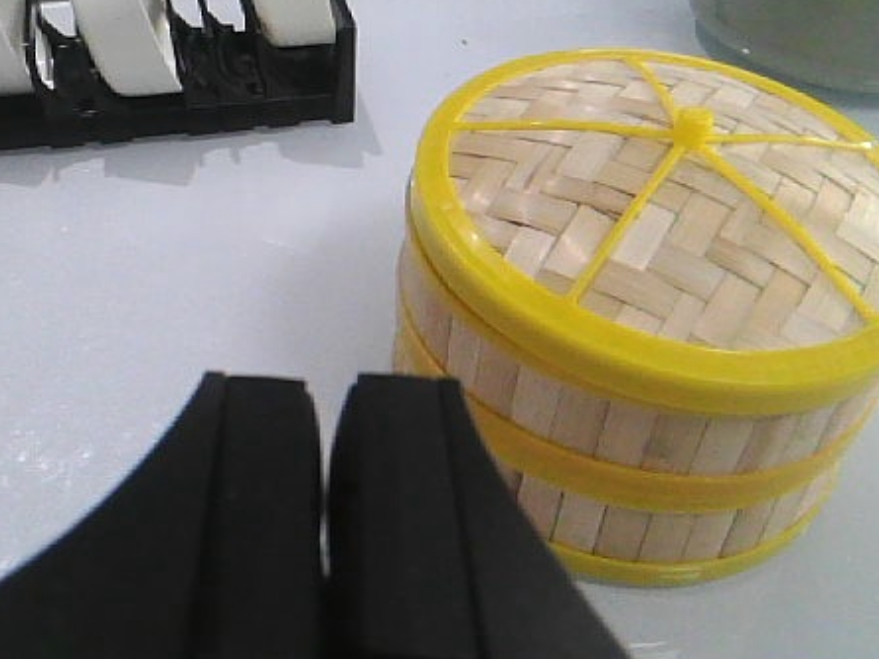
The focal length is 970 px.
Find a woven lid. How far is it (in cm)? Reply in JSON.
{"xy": [678, 233], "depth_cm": 38.2}
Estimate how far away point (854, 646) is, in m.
0.407
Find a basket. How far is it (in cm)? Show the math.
Pixel: (670, 273)
Edges: (415, 169), (857, 431)
Size in the image = sqrt((857 - 415)**2 + (431 - 169)**2) = 514 px
Real size ~ 20.3 cm
Depth = focal length * real size / size in the image = 970 * 20.3 / 514 = 38.3 cm
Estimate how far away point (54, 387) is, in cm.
51.3
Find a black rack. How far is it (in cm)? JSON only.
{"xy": [243, 83], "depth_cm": 71.1}
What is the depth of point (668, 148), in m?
0.414
